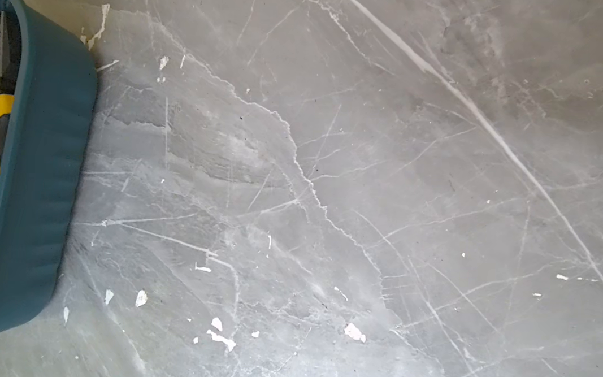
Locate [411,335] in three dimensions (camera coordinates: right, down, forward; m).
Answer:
(0.073, 0.089, 0.237)

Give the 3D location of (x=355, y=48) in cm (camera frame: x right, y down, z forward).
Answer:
(3.9, -8.8, 26.2)

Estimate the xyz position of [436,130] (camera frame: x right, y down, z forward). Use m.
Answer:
(0.089, -0.035, 0.241)

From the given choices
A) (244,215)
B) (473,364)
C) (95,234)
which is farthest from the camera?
(95,234)

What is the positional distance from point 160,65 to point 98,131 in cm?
7.1

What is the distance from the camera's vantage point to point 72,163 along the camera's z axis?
310mm

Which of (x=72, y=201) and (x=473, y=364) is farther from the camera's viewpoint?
(x=72, y=201)

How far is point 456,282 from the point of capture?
0.231 meters

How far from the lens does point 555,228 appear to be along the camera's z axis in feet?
0.703

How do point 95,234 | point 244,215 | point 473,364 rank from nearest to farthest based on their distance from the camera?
point 473,364 < point 244,215 < point 95,234

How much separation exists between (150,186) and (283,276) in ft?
0.407

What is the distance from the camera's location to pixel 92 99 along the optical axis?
317mm

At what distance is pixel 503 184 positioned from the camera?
0.226 m

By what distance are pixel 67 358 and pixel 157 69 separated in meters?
0.225

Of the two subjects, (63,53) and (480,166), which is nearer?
(480,166)

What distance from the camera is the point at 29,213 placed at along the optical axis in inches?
11.21

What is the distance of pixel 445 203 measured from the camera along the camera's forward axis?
23.6 centimetres

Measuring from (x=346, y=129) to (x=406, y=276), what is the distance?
10.0 cm

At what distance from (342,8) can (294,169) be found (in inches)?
4.28

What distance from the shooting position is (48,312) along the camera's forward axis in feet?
1.082

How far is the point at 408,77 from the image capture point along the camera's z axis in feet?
0.817

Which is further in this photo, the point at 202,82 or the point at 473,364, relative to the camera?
the point at 202,82

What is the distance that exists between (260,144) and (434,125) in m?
0.122
